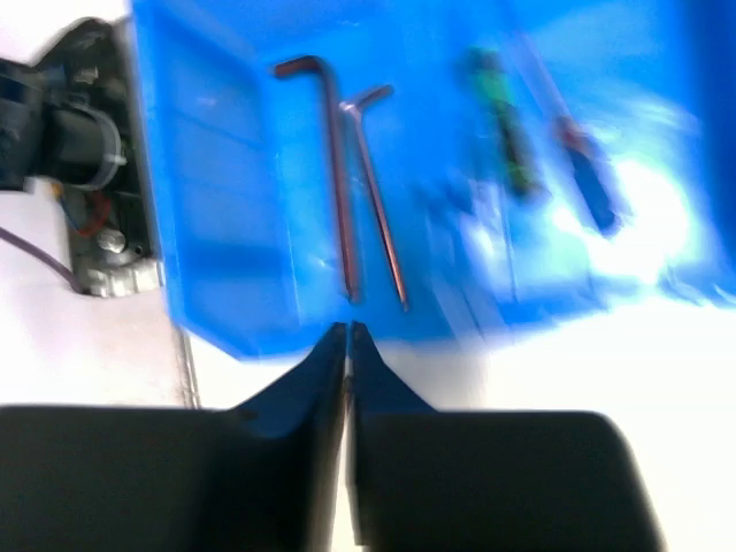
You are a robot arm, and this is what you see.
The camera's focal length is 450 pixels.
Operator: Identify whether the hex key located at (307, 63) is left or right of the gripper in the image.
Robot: left
